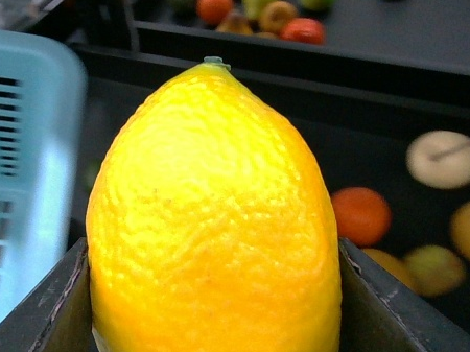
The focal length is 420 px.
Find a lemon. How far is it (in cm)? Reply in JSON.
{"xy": [212, 226], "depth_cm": 7.6}
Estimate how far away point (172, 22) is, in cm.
102.7
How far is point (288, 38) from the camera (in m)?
0.875
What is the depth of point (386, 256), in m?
0.493
